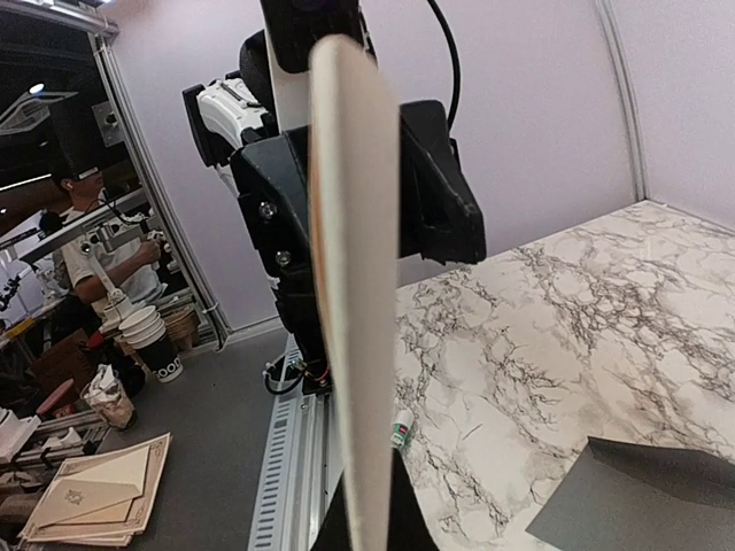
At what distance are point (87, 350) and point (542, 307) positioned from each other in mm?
2981

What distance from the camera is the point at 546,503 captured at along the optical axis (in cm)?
27.1

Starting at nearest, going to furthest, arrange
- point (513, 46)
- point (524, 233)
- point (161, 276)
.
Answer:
1. point (513, 46)
2. point (524, 233)
3. point (161, 276)

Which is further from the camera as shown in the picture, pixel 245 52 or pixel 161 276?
pixel 161 276

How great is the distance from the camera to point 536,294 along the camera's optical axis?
575 mm

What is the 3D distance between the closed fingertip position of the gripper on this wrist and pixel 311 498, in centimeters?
33.7

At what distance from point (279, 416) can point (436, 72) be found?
2.162 ft

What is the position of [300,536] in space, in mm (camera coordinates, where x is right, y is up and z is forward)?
(-56, -258, 326)

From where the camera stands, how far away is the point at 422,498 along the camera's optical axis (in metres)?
0.33

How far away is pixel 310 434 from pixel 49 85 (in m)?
4.27

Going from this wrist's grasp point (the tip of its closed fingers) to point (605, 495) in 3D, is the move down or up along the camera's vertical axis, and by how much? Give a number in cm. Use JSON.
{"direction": "down", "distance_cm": 13.5}

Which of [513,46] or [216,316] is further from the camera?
[216,316]

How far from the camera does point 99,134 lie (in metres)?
0.77

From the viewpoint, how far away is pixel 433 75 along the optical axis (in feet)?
2.25

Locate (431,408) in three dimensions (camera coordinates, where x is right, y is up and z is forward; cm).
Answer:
(8.6, -15.8, 44.0)

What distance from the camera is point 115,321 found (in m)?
1.19

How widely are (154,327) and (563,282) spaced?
738mm

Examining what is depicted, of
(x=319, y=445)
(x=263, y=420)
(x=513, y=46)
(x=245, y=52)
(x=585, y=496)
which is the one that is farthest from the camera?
(x=513, y=46)

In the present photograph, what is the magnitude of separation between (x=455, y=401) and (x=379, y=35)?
639 millimetres

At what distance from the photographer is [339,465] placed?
0.40 meters

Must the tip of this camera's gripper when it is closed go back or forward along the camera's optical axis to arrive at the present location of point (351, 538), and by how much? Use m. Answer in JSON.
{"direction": "back", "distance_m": 0.034}

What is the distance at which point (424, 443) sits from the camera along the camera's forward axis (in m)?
0.39

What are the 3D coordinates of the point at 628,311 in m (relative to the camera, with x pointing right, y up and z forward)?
(0.365, -0.052, 0.446)

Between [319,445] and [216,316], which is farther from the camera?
[216,316]

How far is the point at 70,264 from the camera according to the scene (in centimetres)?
113.3

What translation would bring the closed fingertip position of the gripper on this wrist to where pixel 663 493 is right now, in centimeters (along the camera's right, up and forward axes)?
(25.1, -13.0, 12.9)

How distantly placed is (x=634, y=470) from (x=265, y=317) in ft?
2.41
